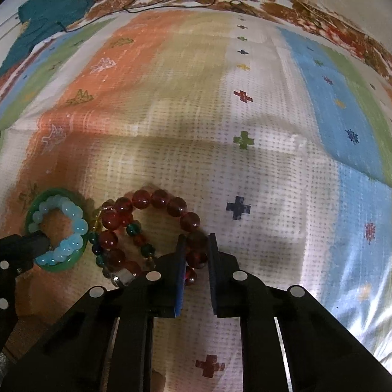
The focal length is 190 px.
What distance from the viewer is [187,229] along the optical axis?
12.0cm

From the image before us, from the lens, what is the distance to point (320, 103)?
166 millimetres

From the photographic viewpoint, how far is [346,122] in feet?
0.526

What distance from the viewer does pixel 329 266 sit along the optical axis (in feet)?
0.357

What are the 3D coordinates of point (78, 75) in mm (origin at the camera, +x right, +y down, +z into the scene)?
(-169, -172, 184)

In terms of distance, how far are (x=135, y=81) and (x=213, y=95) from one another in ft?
0.301

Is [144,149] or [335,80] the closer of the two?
[144,149]

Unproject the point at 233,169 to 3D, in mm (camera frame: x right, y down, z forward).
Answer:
(28, -19, 132)

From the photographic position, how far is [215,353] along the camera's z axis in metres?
0.089

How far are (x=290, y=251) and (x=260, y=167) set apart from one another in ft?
0.213

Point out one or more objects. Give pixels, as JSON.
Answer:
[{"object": "bracelets", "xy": [128, 228]}]

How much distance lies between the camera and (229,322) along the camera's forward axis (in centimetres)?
9.9

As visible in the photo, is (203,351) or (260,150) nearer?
(203,351)

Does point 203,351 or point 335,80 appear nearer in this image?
point 203,351

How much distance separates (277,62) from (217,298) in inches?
10.98

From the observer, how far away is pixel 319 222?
118 millimetres

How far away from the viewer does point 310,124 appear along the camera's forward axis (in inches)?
5.99

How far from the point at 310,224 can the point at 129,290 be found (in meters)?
0.126
